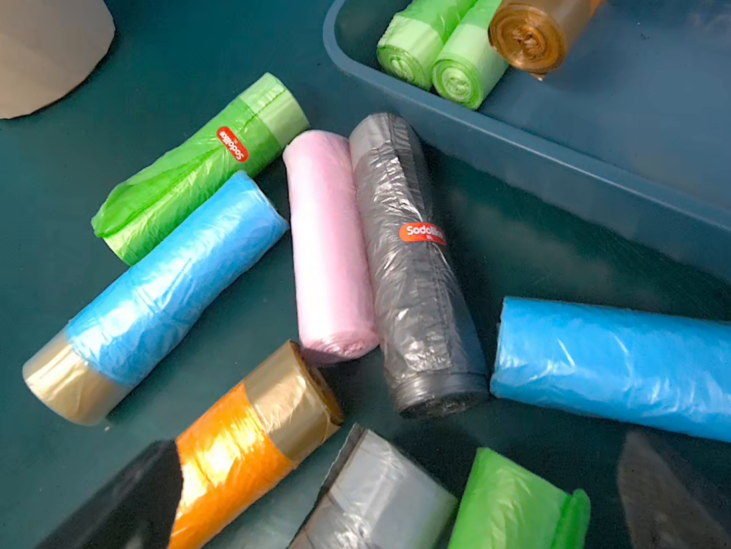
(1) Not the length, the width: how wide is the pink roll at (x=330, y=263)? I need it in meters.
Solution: 0.040 meters
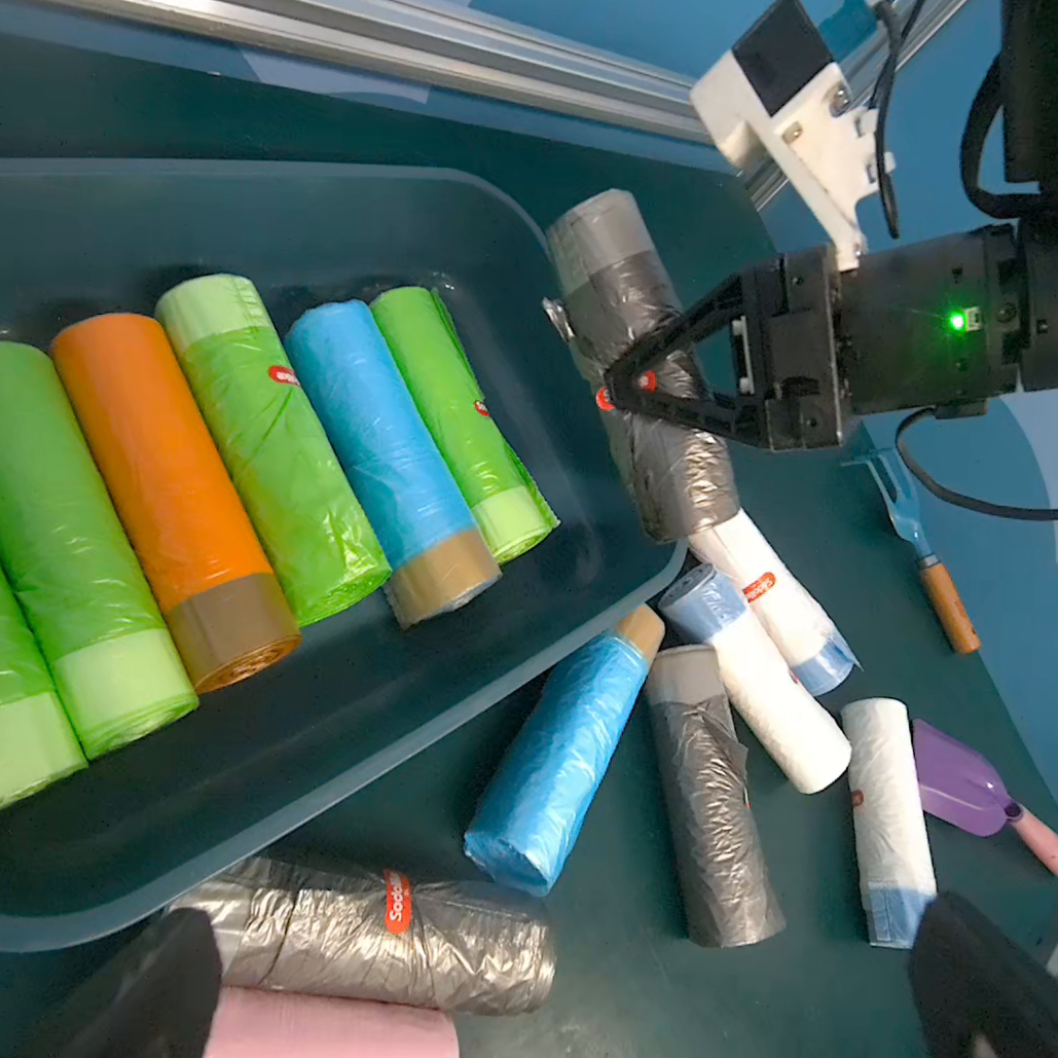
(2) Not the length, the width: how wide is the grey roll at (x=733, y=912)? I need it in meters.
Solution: 0.044 meters
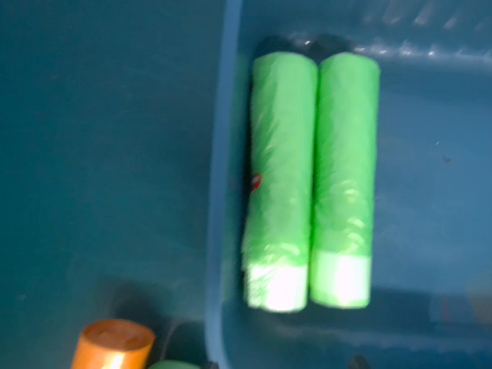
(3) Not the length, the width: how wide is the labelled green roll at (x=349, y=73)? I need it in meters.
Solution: 0.037 meters
